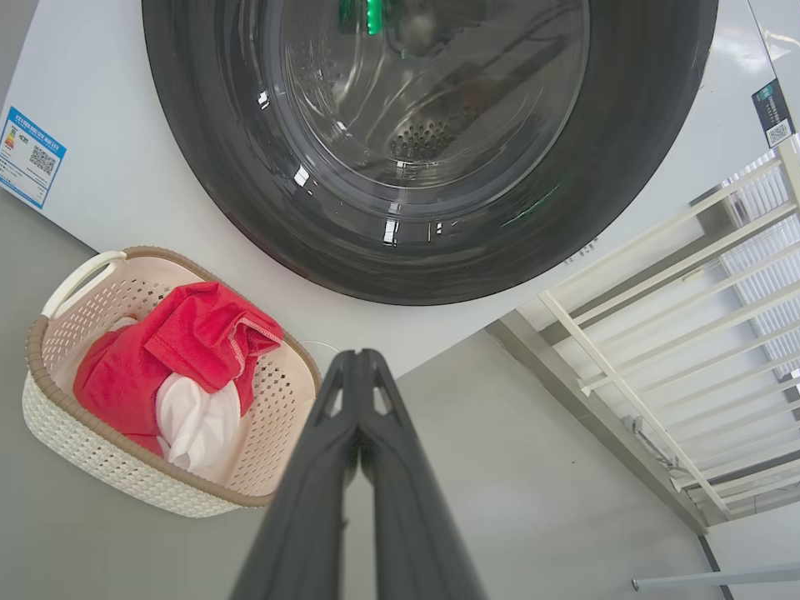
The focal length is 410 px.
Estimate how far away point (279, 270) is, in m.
0.551
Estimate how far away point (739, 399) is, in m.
1.750
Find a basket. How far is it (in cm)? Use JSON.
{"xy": [147, 272], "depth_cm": 45.7}
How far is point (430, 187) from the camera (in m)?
0.488
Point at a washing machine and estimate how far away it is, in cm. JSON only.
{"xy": [394, 155], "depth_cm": 48.0}
